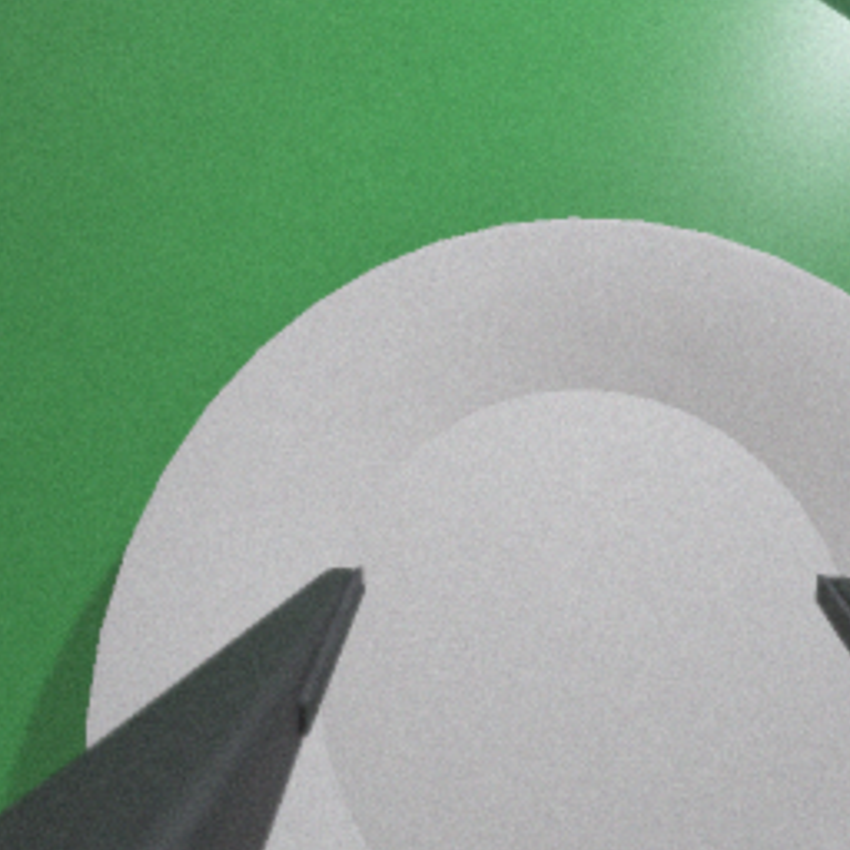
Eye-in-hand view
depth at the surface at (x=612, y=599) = 20 cm
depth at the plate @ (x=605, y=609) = 20 cm
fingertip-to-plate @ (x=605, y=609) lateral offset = 1 cm right
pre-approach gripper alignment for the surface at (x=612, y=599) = 1 cm right, then 5 cm down
